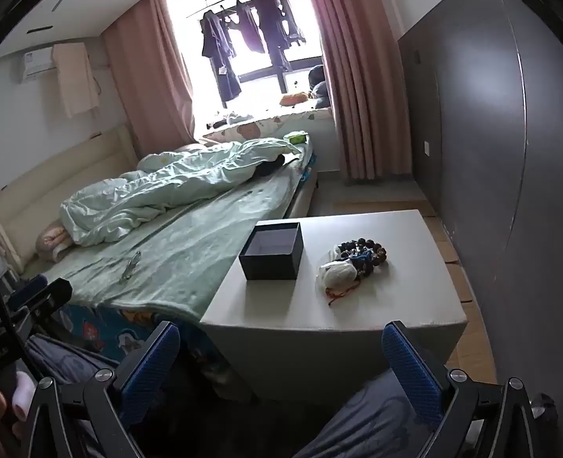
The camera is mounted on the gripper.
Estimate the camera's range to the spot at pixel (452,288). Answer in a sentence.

In this image, the depth of the spot at pixel (452,288) is roughly 1.0 ft.

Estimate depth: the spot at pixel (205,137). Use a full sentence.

The distance from the camera to the spot at pixel (205,137) comes out to 7.0 ft.

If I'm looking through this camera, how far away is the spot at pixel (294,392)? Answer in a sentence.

The range from the camera to the spot at pixel (294,392) is 1.5 ft.

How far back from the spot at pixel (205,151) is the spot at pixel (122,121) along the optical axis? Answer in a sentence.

Subtracting the depth of the spot at pixel (205,151) from that of the spot at pixel (122,121) gives 2.1 ft.

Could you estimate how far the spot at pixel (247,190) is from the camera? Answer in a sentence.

In camera coordinates, the spot at pixel (247,190) has a depth of 3.1 ft.

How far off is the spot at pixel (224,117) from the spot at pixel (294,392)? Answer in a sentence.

A straight line from the spot at pixel (294,392) to the spot at pixel (224,117) would be 8.9 ft long.

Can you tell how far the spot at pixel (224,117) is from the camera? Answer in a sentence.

Along the camera's viewing axis, the spot at pixel (224,117) is 8.2 ft out.

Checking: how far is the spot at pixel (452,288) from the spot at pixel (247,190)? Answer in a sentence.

A string stretched from the spot at pixel (452,288) to the spot at pixel (247,190) would measure 2.6 ft.

